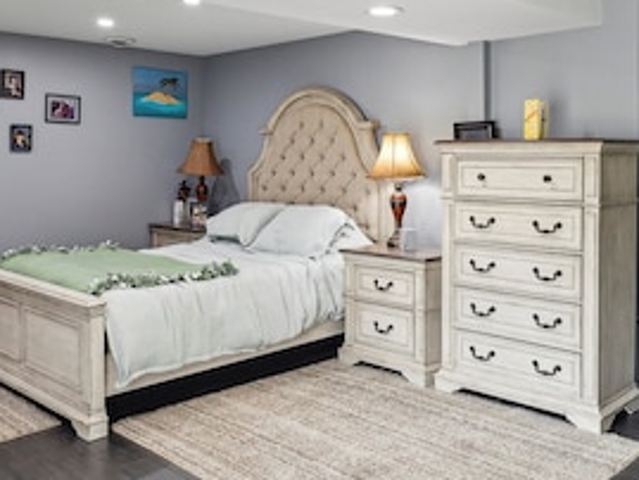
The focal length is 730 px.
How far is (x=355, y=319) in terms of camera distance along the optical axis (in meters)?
4.52

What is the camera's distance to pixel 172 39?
5701 millimetres

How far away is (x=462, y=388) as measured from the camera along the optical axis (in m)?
3.99

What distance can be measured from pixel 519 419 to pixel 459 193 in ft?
3.85

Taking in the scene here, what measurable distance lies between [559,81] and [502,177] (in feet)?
2.60

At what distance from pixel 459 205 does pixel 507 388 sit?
968 millimetres

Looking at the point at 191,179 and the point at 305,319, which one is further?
the point at 191,179

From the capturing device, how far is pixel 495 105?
4339mm

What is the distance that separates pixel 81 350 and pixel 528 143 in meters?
2.38

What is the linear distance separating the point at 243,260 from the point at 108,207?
2.06 m

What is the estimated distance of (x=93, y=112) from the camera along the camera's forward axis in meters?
6.06

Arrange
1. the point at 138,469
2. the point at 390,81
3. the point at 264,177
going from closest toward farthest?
the point at 138,469 < the point at 390,81 < the point at 264,177

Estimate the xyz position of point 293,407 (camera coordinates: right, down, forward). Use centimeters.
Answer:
(-12, 84, 386)

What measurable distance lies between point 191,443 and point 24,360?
1.24 metres

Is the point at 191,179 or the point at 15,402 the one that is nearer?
the point at 15,402

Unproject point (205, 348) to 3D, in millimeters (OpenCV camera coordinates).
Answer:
(-585, 552, 3969)

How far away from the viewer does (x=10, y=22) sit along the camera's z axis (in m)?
5.10

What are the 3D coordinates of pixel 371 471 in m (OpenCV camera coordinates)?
(0.23, 0.94, 3.09)

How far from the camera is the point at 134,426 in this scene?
3.68 meters

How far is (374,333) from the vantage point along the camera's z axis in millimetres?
4410

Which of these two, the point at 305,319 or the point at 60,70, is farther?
the point at 60,70

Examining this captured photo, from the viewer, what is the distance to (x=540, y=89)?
161 inches

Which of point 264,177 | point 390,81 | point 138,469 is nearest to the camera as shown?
point 138,469
